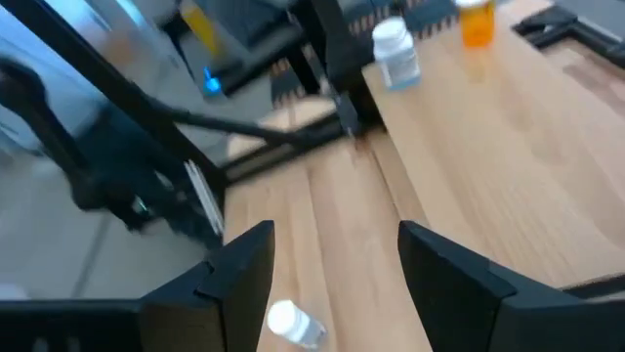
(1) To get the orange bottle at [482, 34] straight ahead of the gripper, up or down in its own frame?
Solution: It's up in the gripper's frame.
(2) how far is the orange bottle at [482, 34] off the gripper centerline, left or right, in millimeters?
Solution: Something like 216 millimeters right.
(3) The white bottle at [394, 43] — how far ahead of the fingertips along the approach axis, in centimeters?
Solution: Approximately 33.3 centimeters.
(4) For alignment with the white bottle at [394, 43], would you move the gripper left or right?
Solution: It's right for the white bottle at [394, 43].
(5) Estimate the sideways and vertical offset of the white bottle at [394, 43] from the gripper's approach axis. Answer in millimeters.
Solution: It's 94 millimeters right and 74 millimeters up in the gripper's frame.
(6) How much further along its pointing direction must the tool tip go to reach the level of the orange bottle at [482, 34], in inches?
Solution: 14.1 inches.
